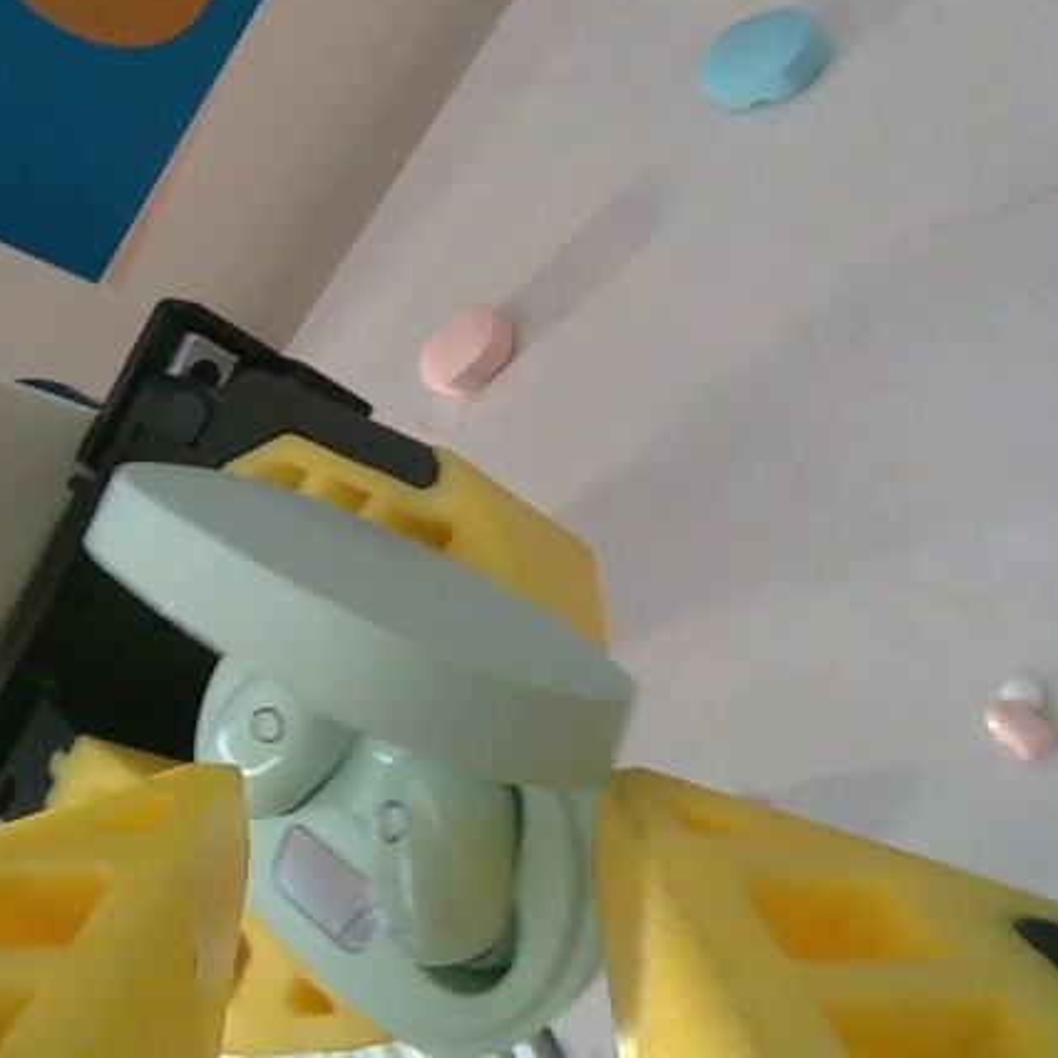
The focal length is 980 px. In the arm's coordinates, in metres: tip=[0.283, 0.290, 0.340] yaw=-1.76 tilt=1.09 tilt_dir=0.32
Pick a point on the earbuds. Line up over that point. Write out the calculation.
Earbuds: at (453, 848)
Going straight down, the gripper lands at: (445, 813)
Error right in the image ~ 0.002 m
Error up in the image ~ -0.003 m
Image right, in the arm's axes = (cos(yaw), sin(yaw)) = (cos(-1.76), sin(-1.76)) = (-0.188, -0.982)
Image up, in the arm's axes = (-sin(yaw), cos(yaw)) = (0.982, -0.188)
Move = error right * image right + error up * image up = 0.002 * (-0.188, -0.982) + (-0.003) * (0.982, -0.188) = (-0.003, -0.001) m
Goal = tip + move = (0.283, 0.290) + (-0.003, -0.001) = (0.280, 0.289) m
Distance to move = sqrt((-0.003)**2 + (-0.001)**2) = 0.003 m
Lined up to begin with (within 0.02 m)? 0.003 < 0.02, so yes
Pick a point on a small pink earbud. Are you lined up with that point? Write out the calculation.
Small pink earbud: at (1019, 723)
Going straight down, the gripper lands at: (445, 813)
Error right in the image ~ -0.013 m, after correcting for the viewing angle (in raw pixels, the point is right of the landing spot)
Error up in the image ~ 0.047 m
Image right, in the arm's axes = (cos(yaw), sin(yaw)) = (cos(-1.76), sin(-1.76)) = (-0.188, -0.982)
Image up, in the arm's axes = (-sin(yaw), cos(yaw)) = (0.982, -0.188)
Move = error right * image right + error up * image up = -0.013 * (-0.188, -0.982) + 0.047 * (0.982, -0.188) = (0.049, 0.004) m
Goal = tip + move = (0.283, 0.290) + (0.049, 0.004) = (0.332, 0.294) m
Distance to move = sqrt(0.049**2 + 0.004**2) = 0.049 m
Lined up (within 0.02 m)? 0.049 >= 0.02, so no
